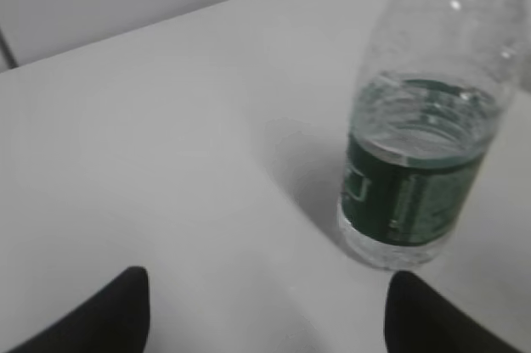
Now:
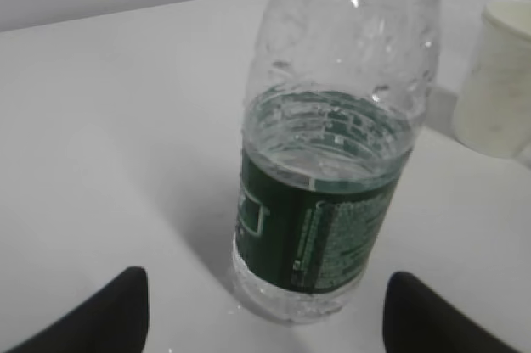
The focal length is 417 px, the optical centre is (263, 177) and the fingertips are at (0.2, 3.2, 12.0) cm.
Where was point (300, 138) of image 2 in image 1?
[399, 120]
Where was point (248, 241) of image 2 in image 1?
[352, 205]
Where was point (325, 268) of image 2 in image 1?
[418, 226]
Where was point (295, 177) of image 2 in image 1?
[392, 156]
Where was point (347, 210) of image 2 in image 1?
[437, 181]
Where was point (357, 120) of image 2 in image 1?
[451, 104]
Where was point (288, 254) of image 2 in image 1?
[386, 215]
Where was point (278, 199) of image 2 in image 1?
[378, 173]
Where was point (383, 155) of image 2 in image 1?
[474, 133]
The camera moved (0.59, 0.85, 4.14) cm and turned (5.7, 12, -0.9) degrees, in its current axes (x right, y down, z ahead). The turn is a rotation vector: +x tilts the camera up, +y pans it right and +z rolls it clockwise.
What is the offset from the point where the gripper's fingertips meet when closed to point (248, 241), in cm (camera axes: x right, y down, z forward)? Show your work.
Same point in image 1: (352, 205)
Lens distortion: small
With the camera's turn undone = (352, 205) rotated by (-5.7, -12, 0.9) degrees = (263, 247)
Shift in x = 263 − 248 = 15 px
Pixels from centre = 263 − 263 = 0 px
Depth = (focal length × move right − pixels from centre × move ahead) ÷ shift = (417 × 0.59 − 0 × 4.14) ÷ 15 = (246.03 − 0) ÷ 15 = 246.03 ÷ 15 = 16.4 cm
Right of the camera = (x − centre x) × depth ÷ focal length = (248 − 263) × 16.4 ÷ 417 = -0.6 cm
Down from the camera = (y − centre y) × depth ÷ focal length = (241 − 177) × 16.4 ÷ 417 = 2.5 cm
Offset = (right, down, depth) − fingertips = (-0.6, 2.5, 16.4) − (0.2, 3.2, 12.0) = (-0.8, -0.7, 4.4) cm
Between the fingers? no
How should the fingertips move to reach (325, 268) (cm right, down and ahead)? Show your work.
Same point in image 1: (418, 226)
Lens distortion: small
With the camera's turn undone = (418, 226) rotated by (-5.7, -12, 0.9) degrees = (325, 267)
Shift in y = 267 − 268 = -1 px, too small to triangulate
Estimated depth ≈ 15.1 cm
Right of the camera = (x − centre x) × depth ÷ focal length = (325 − 263) × 15.1 ÷ 417 = 2.2 cm
Down from the camera = (y − centre y) × depth ÷ focal length = (268 − 177) × 15.1 ÷ 417 = 3.3 cm
Offset = (right, down, depth) − fingertips = (2.2, 3.3, 15.1) − (0.2, 3.2, 12.0) = (2.0, 0.1, 3.1) cm
Between the fingers? no
